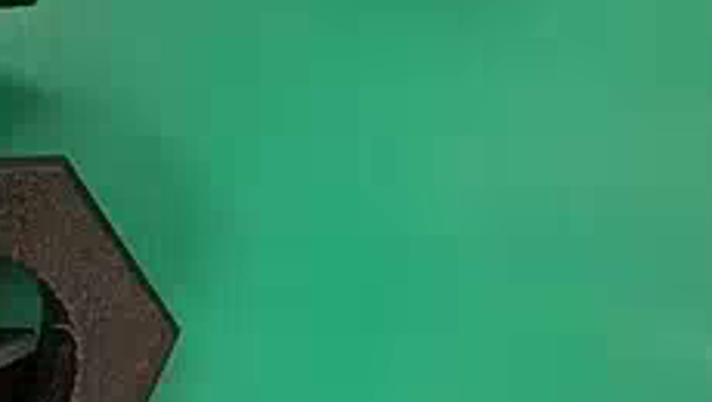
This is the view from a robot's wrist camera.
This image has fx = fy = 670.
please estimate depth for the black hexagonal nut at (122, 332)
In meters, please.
roughly 0.166 m
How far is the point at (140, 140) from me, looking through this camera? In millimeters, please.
roughly 200 mm
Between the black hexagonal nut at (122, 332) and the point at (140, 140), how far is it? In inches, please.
roughly 2.4 in
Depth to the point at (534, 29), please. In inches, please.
roughly 11.5 in
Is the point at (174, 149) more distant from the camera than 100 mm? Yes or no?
yes
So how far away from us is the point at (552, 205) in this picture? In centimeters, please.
roughly 30.3 cm
